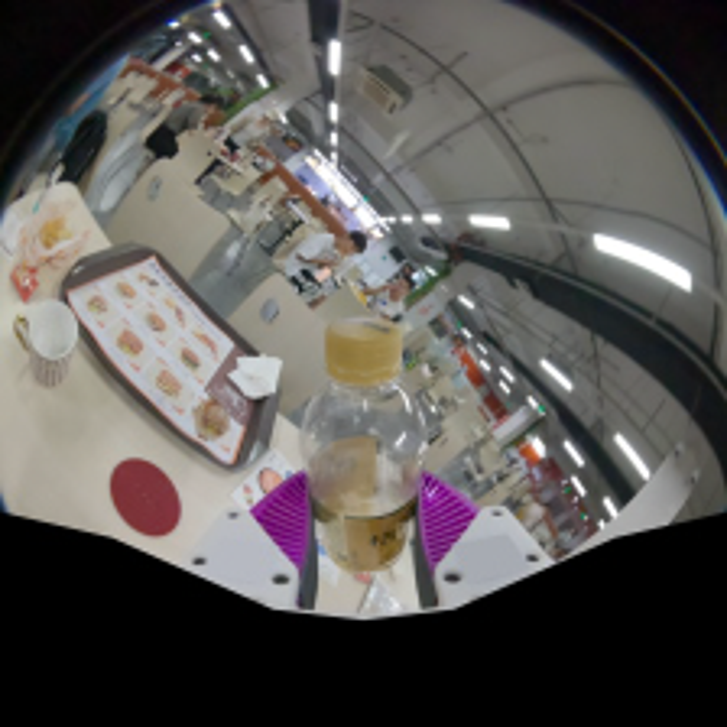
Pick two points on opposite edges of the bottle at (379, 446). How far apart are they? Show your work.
Actual size ~ 4.6 cm
Endpoints: (303, 446), (426, 446)
Size in the image = 426 - 303 = 123 px
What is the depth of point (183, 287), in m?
0.47
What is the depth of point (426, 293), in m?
6.81
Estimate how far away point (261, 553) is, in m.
0.07
